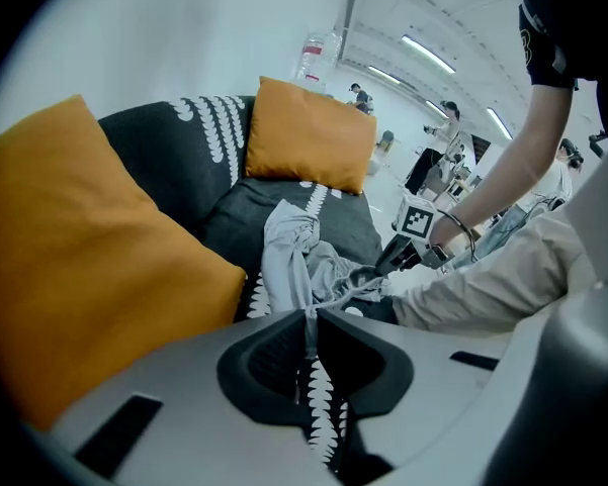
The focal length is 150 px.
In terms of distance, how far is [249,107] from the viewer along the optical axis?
42.4 centimetres

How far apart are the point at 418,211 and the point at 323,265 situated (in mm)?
241

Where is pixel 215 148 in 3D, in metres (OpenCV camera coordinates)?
(-0.228, -0.241, 0.322)

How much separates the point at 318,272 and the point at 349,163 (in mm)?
481

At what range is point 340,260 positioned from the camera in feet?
1.327

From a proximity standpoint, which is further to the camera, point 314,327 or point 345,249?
point 345,249

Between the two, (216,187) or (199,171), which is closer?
(199,171)

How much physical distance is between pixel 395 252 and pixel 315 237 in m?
0.208

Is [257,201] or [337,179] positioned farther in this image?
[337,179]

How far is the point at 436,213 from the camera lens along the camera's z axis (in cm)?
22.9

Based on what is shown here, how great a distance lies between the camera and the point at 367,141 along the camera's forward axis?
1.819ft

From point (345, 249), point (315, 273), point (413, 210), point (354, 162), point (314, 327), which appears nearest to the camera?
point (314, 327)

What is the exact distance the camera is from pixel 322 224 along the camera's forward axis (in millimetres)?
478

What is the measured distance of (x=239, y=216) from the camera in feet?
1.410

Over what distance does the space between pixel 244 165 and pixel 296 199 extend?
9.27 inches

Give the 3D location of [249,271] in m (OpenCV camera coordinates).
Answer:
(-0.131, 0.069, 0.356)

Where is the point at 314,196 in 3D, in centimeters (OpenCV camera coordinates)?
(3.7, -17.5, 55.6)

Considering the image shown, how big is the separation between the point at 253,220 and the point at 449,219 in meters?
0.491

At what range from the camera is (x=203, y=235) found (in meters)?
0.363

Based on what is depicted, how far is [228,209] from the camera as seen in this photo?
0.428 metres

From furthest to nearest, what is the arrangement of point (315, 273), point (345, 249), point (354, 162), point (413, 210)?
point (354, 162) > point (345, 249) > point (315, 273) > point (413, 210)

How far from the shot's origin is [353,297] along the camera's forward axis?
1.155ft

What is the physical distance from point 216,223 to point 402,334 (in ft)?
1.483
